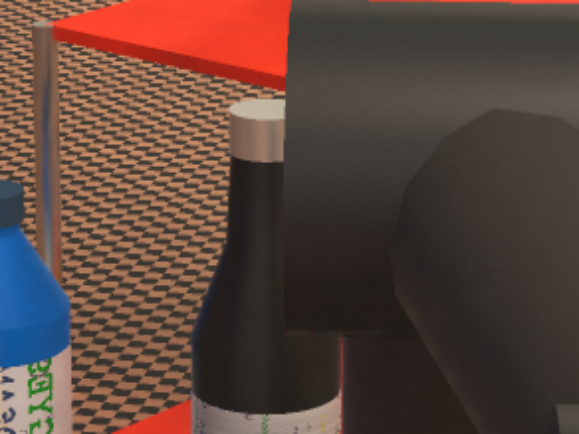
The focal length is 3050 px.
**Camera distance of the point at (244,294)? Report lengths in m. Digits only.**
1.192

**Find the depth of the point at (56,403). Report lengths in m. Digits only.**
1.304

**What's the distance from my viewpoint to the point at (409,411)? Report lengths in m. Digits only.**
0.949

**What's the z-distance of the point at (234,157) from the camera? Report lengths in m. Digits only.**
1.188

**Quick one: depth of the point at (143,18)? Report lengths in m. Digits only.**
1.380

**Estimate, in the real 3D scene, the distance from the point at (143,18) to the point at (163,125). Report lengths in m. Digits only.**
0.610

